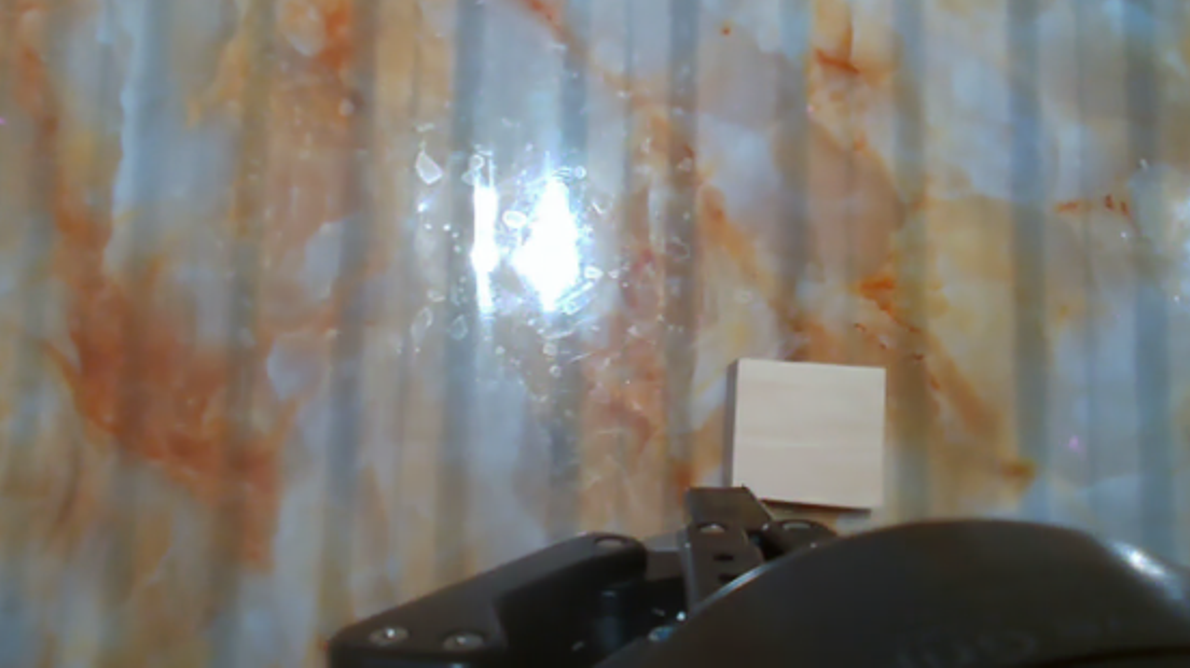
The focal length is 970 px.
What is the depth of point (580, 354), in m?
0.396
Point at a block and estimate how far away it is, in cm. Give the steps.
Pixel: (805, 427)
Edge pixels: (726, 428), (881, 439)
Apparent span = sqrt((881 - 726)^2 + (439 - 428)^2) = 155 px
True span: about 5.3 cm
Distance from the camera = focal length * true span / apparent span = 970 * 5.3 / 155 = 33.2 cm
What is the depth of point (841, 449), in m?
0.338
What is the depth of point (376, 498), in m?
0.395
